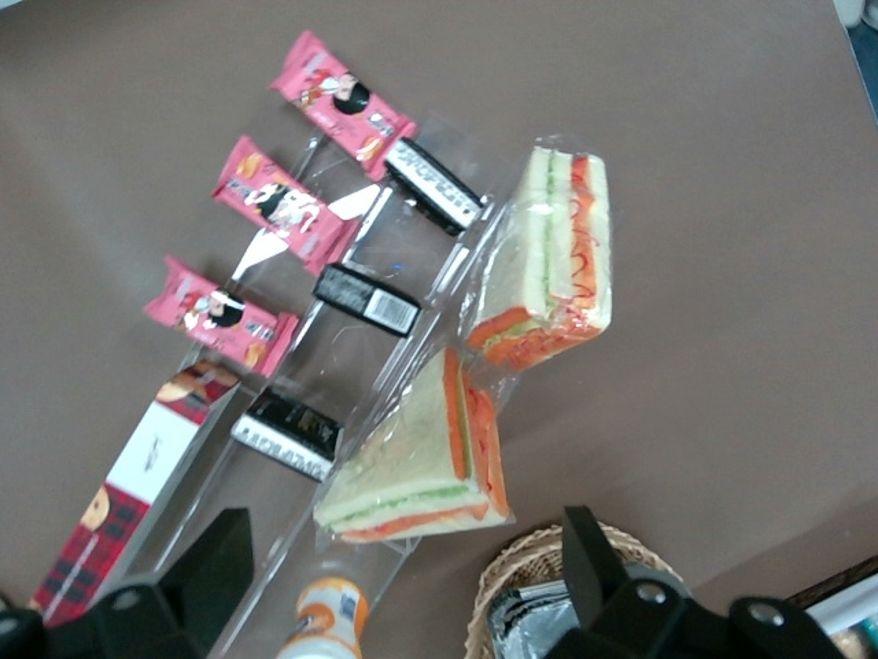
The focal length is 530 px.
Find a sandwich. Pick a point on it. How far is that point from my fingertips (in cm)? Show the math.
Where the fingertips would meet: pixel (411, 512), depth ≈ 15.5 cm
Sandwich: pixel (543, 298), depth ≈ 26.3 cm
Ahead = object depth - fingertip depth = 26.3 - 15.5 = 10.8 cm
Right of the fingertips ≈ 5.9 cm
Down from the fingertips ≈ -6.9 cm
Distance = √(ahead² + right² + down²) = √(10.8² + 5.9² + (-6.9)²) = 14.1 cm
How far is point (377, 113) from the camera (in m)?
0.429
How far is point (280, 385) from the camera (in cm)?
51.3
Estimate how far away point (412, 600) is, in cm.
54.8
